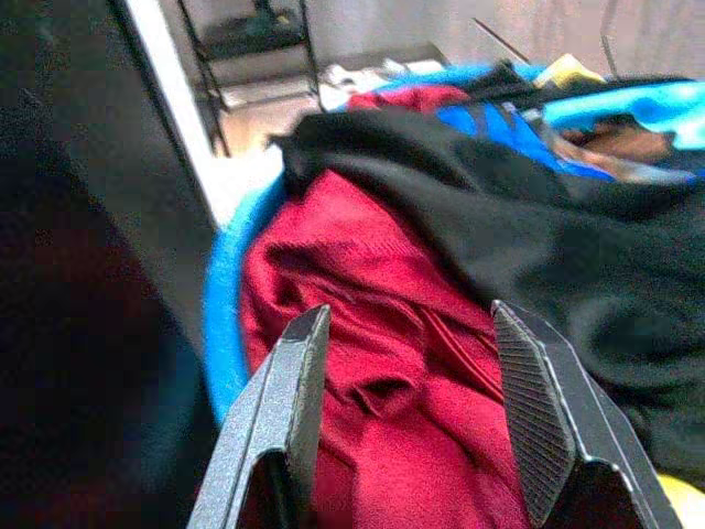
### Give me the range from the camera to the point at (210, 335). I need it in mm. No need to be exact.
180 millimeters

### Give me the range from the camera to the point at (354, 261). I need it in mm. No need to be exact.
169 millimeters

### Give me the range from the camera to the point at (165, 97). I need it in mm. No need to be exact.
907 millimeters

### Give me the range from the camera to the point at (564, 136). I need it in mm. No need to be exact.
253 millimeters

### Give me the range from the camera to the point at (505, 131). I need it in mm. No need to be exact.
226 millimeters

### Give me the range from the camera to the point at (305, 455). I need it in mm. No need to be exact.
78 millimeters

